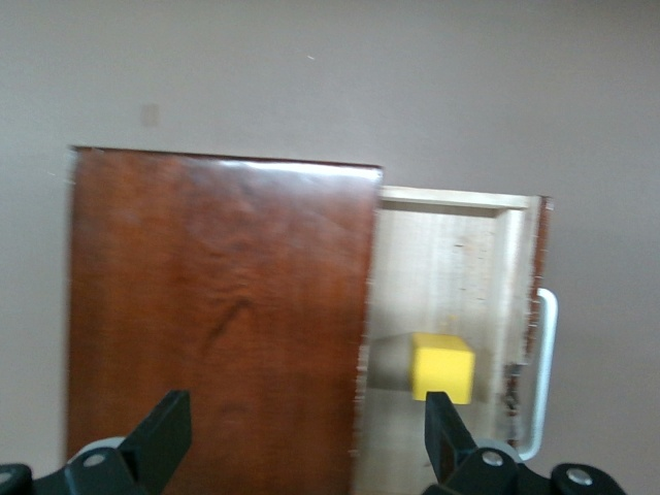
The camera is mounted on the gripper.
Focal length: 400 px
[request] Where does the block at 443,360 sit, left or right, with respect to the gripper?
[reply] To center on the block at 443,360, the arm must translate right.
[request] Going 7.3 cm along the direction the fingers point: short of the block at 443,360 still? Reply YES or NO.
[reply] YES
